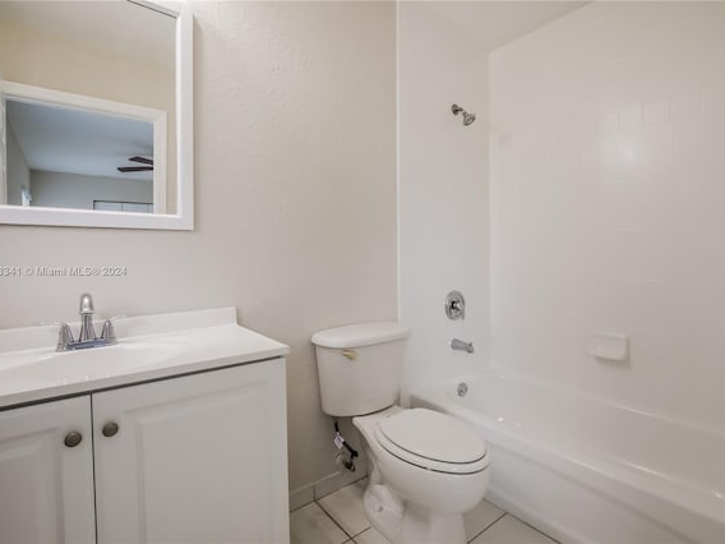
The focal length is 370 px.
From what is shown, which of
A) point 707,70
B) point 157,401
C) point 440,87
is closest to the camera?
point 157,401

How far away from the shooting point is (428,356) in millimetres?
1975

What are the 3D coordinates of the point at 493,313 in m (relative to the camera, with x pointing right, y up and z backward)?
(0.83, -0.26, -2.30)

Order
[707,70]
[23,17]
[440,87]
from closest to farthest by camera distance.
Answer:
1. [23,17]
2. [707,70]
3. [440,87]

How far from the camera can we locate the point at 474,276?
221cm

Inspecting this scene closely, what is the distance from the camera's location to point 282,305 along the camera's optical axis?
4.94 feet

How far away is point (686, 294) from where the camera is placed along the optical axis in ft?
5.17

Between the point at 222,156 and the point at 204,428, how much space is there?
3.05 feet

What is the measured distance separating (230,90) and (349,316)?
1.03m

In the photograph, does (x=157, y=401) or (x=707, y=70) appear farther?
(x=707, y=70)

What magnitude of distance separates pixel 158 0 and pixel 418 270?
1.49 meters

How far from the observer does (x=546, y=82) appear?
2.01 m

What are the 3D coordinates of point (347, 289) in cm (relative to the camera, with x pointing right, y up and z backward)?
(-7, -8, -170)

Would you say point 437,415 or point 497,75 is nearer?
point 437,415

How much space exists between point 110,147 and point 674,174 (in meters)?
2.23

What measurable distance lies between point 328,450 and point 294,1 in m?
1.92

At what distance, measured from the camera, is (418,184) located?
6.32 ft

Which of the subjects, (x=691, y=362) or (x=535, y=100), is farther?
(x=535, y=100)

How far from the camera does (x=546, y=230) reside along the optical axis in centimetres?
204

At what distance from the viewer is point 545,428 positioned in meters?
1.95

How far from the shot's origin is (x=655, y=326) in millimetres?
1657

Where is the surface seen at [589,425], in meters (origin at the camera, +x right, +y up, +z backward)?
(1.15, -0.78, -1.82)

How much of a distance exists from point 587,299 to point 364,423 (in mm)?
1314
